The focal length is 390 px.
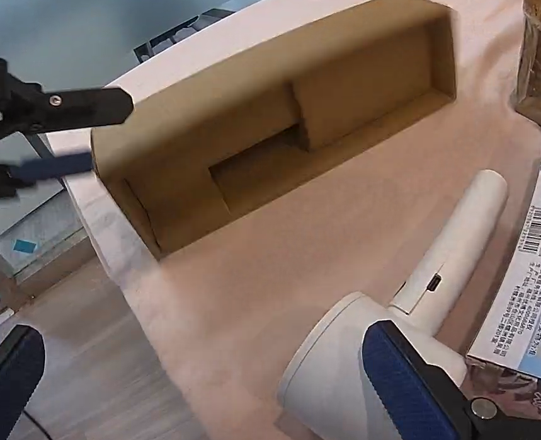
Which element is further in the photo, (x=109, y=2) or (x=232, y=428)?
(x=109, y=2)

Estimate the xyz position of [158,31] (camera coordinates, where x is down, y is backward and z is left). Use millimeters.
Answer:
(-609, -1109, 343)

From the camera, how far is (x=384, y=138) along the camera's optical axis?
0.248 meters

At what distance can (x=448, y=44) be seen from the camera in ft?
0.766

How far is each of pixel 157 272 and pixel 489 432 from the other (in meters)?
0.196

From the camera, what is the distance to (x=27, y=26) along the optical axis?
2.860ft

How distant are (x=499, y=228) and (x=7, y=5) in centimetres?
122.2

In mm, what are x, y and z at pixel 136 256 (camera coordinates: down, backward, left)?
(24, -233, 83)

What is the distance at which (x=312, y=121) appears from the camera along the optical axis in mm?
240

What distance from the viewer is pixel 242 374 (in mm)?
172

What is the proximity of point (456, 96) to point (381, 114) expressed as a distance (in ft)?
0.212

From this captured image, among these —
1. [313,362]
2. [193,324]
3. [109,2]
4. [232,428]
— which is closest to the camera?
[313,362]

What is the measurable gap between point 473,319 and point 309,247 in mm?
95

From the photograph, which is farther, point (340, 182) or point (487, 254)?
point (340, 182)

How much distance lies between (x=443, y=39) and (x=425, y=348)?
0.700 ft

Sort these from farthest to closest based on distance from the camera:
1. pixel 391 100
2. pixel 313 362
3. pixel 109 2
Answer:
1. pixel 109 2
2. pixel 391 100
3. pixel 313 362

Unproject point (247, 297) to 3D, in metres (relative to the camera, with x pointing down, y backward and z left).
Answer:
(0.040, -0.199, 0.011)

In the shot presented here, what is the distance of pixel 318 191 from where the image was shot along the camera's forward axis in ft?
0.763

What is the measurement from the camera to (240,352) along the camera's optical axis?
180mm

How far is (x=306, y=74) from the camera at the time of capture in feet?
0.702

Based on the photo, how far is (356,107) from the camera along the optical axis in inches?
9.78

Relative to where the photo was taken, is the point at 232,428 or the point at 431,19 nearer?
the point at 232,428

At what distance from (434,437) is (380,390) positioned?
0.103 ft
